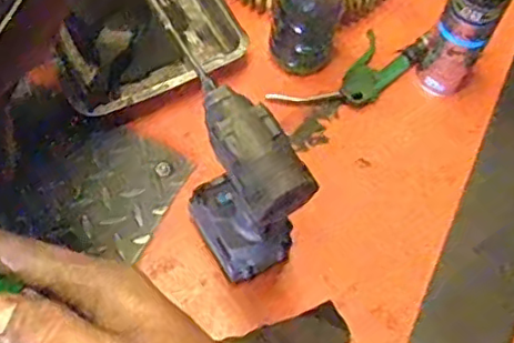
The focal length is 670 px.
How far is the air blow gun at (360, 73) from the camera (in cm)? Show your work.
Opposite edges: (265, 98), (431, 35)
Physical size ≈ 23.9 cm
Apparent size = √((431 - 265)² + (98 - 35)²) = 178 px
Distance = focal length × physical size / apparent size = 670 × 23.9 / 178 = 90.0 cm
